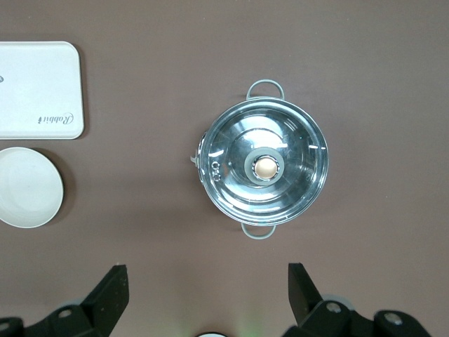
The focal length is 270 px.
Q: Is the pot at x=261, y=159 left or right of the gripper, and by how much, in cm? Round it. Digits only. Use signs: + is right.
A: 7
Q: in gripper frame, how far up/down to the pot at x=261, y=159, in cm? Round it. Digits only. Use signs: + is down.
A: -4
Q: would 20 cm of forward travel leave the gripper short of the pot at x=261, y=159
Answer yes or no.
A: yes
